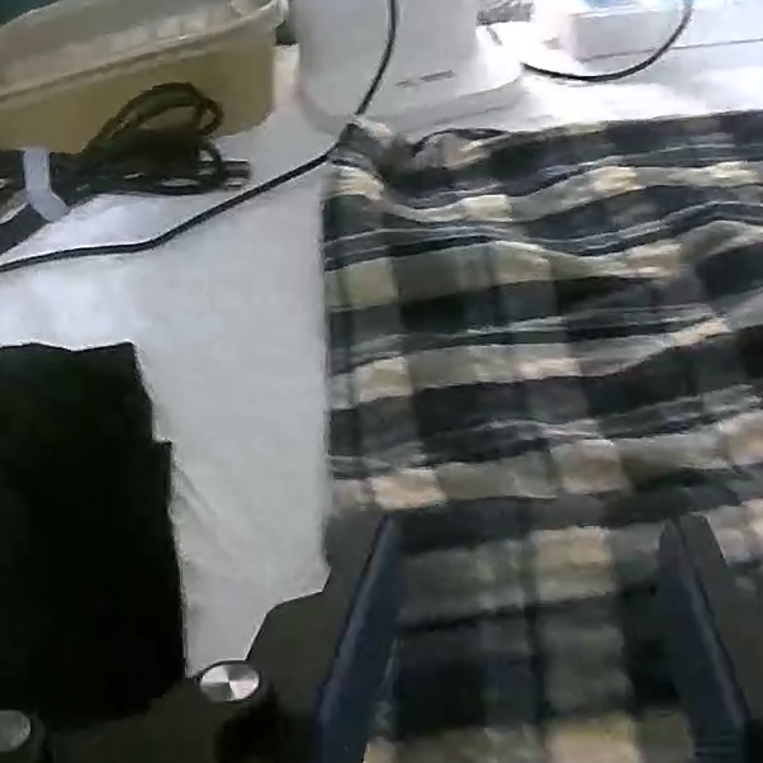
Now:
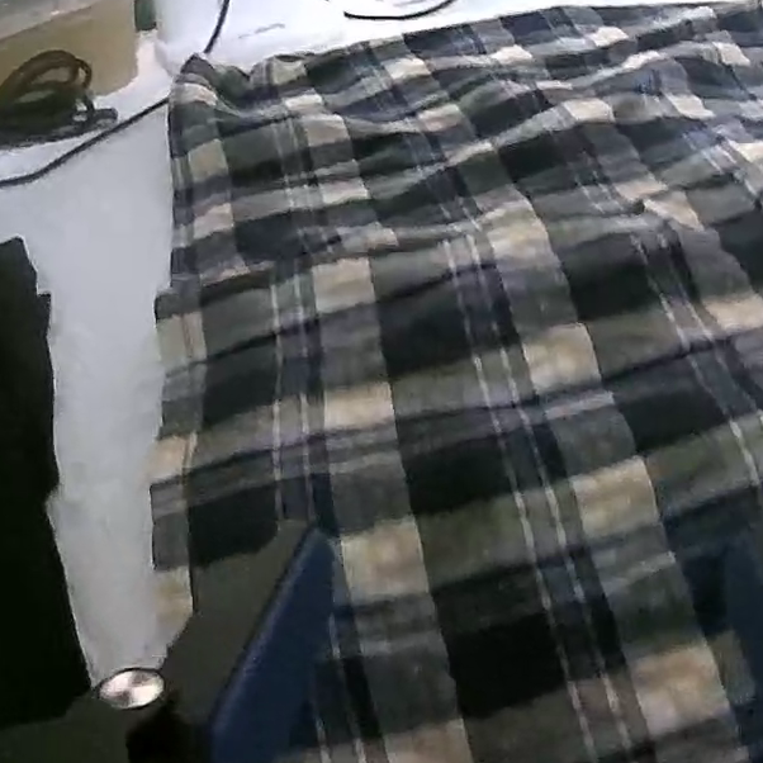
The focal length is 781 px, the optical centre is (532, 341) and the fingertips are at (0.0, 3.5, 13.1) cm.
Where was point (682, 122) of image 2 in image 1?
out of view
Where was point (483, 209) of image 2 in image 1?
[715, 416]
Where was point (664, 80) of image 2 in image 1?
out of view
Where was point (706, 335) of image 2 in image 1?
out of view
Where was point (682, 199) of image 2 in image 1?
out of view
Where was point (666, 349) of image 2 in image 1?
out of view
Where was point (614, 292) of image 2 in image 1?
out of view
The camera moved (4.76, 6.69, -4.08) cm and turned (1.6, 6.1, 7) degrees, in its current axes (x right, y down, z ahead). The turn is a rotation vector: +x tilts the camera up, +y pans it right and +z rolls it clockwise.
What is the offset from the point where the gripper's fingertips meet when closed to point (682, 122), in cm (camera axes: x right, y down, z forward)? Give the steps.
Match in image 1: out of view, so can't triangulate
Depth ≈ 28.4 cm
Right of the camera ≈ 5.7 cm
Down from the camera ≈ -8.3 cm
Offset = (right, down, depth) - fingertips = (5.7, -8.3, 28.4) - (0.0, 3.5, 13.1) = (5.7, -11.8, 15.3) cm
Would closing now pinch that exact spot? no
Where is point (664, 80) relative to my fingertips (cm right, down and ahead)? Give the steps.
Match in image 1: out of view, so can't triangulate
Depth ≈ 30.9 cm
Right of the camera ≈ 5.5 cm
Down from the camera ≈ -10.9 cm
Offset = (right, down, depth) - fingertips = (5.5, -10.9, 30.9) - (0.0, 3.5, 13.1) = (5.5, -14.4, 17.8) cm
Would closing now pinch that exact spot? no
